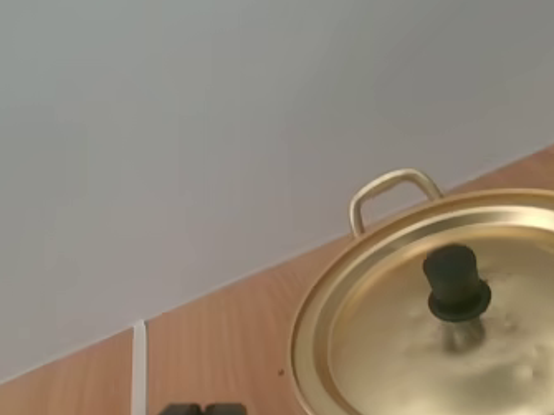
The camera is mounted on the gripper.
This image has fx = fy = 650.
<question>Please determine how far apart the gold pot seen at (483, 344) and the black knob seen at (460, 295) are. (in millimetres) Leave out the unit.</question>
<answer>23</answer>
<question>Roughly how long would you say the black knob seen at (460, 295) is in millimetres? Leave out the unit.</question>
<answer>33</answer>
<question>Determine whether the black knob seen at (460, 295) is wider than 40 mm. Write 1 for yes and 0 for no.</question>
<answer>0</answer>
